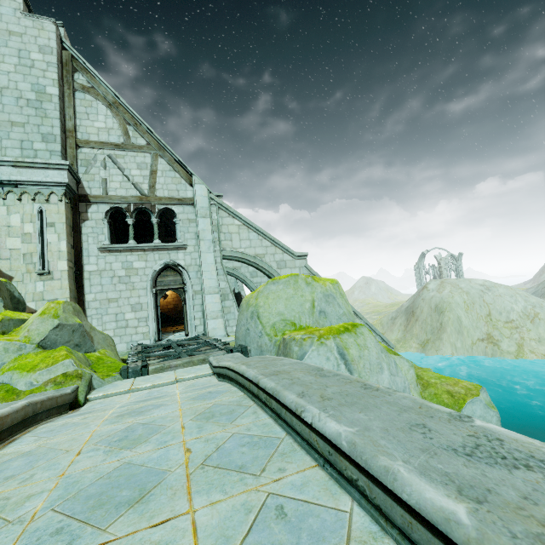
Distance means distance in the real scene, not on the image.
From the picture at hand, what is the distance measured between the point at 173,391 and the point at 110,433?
2.56m

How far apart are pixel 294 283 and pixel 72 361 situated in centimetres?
527

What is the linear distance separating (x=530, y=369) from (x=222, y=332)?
3196cm

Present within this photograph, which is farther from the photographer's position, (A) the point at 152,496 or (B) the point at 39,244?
(B) the point at 39,244

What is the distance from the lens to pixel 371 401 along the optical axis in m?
1.78

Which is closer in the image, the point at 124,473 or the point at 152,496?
the point at 152,496

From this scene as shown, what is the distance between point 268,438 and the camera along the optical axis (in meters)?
2.17

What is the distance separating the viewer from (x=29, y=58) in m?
10.4

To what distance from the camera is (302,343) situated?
5.71m

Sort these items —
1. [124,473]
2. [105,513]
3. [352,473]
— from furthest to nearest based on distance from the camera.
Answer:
[124,473]
[105,513]
[352,473]

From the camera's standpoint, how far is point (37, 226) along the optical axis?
962 cm

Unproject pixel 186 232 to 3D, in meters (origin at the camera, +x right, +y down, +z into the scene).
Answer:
(-3.93, -1.84, 12.39)

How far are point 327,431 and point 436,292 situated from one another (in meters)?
40.3

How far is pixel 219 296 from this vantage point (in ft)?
39.3

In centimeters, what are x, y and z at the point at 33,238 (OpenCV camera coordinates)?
(-840, -118, 958)

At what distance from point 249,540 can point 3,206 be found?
12734 mm

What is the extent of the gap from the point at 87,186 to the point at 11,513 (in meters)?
12.4

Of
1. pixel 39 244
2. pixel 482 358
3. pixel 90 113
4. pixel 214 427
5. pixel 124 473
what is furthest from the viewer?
pixel 482 358

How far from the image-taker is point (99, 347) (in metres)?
7.42

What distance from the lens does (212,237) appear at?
12.6m

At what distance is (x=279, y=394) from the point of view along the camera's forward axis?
216 cm

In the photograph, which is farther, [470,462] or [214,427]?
[214,427]

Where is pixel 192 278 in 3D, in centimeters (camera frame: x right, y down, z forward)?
(-359, 25, 1227)
